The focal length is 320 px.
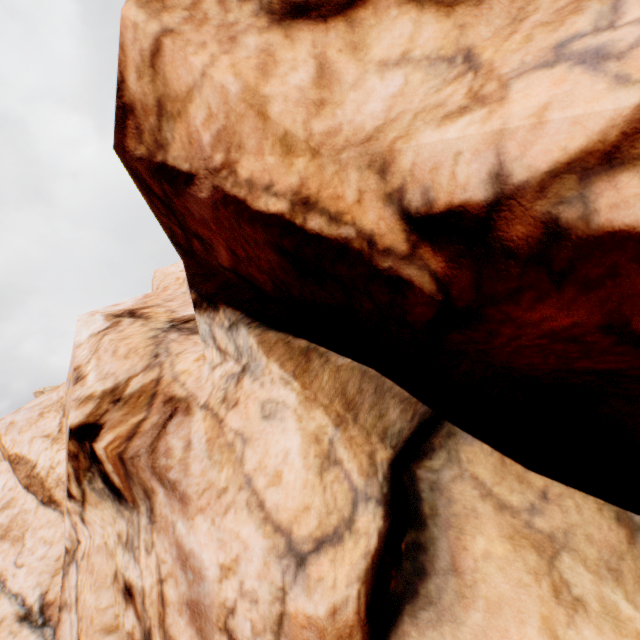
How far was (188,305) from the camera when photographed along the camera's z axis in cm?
746

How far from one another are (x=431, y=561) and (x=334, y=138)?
4486 millimetres

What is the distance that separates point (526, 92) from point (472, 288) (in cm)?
146

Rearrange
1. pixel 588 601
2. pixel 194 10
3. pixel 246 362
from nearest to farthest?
pixel 588 601, pixel 194 10, pixel 246 362

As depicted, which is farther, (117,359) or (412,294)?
(117,359)

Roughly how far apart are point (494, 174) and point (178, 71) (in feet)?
10.7

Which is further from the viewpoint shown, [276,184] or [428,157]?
[276,184]

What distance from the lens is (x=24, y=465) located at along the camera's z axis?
12.9m

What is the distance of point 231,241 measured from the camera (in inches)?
160

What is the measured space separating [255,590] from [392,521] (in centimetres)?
154

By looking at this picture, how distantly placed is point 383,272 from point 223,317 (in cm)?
283

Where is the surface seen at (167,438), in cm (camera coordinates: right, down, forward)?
(-210, 163, 440)

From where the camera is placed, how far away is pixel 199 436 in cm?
425

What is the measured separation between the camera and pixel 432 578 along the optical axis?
3.28 m

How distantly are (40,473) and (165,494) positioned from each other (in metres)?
12.9

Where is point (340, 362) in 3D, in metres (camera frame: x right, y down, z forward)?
(0.28, 0.57, 4.32)

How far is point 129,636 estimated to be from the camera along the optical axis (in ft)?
15.1

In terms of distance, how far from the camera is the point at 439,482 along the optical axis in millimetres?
3893

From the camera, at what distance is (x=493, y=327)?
3.06 metres

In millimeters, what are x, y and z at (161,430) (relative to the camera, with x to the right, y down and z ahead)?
(-2233, 1557, 4508)

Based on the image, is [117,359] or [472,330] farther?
[117,359]

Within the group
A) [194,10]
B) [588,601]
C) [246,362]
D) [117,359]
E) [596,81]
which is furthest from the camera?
[117,359]

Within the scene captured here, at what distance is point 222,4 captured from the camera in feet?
10.6
